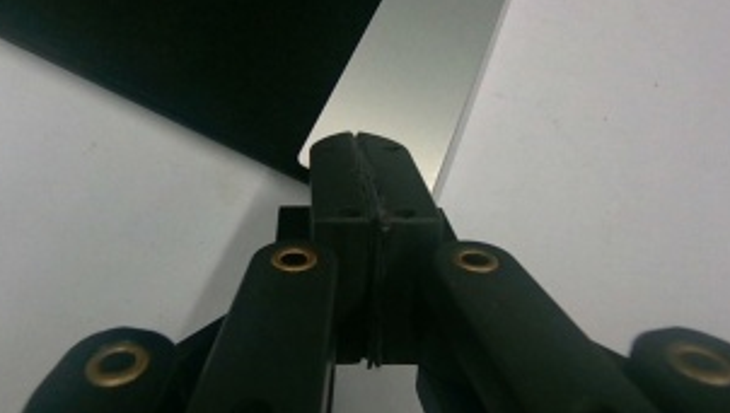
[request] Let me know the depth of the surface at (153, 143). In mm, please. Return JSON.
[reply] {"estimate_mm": 106}
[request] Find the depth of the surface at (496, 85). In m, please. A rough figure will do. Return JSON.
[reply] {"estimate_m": 0.14}
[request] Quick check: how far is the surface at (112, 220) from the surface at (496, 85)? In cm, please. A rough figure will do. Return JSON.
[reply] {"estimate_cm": 10}
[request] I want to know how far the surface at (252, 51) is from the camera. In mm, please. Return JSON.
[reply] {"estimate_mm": 120}
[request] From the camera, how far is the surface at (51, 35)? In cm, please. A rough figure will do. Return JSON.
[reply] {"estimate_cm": 11}
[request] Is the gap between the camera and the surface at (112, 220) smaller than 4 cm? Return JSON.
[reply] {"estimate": false}
